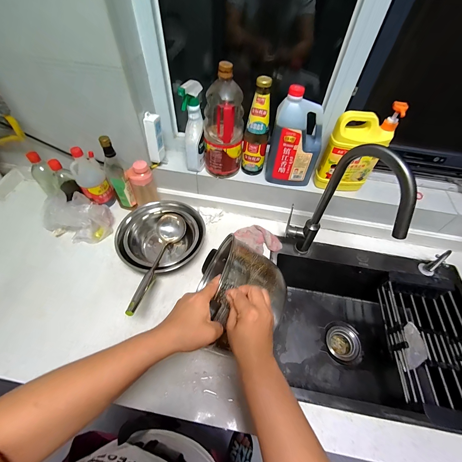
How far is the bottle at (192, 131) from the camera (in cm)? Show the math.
Edges: (189, 79), (192, 171)
True span ≈ 26.3 cm
Span in pixels = √((192 − 189)² + (171 − 79)²) = 92 px
Focal length ≈ 230 px
Distance = focal length × true span / span in pixels = 230 × 26.3 / 92 = 65.8 cm
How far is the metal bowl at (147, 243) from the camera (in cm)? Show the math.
Edges: (114, 237), (205, 237)
True span ≈ 27.2 cm
Span in pixels = 205 − 114 = 91 px
Distance = focal length × true span / span in pixels = 230 × 27.2 / 91 = 68.7 cm
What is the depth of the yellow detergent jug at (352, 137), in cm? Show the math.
Edges: (396, 100), (346, 191)
True span ≈ 28.2 cm
Span in pixels = √((396 − 346)² + (191 − 100)²) = 104 px
Distance = focal length × true span / span in pixels = 230 × 28.2 / 104 = 62.4 cm
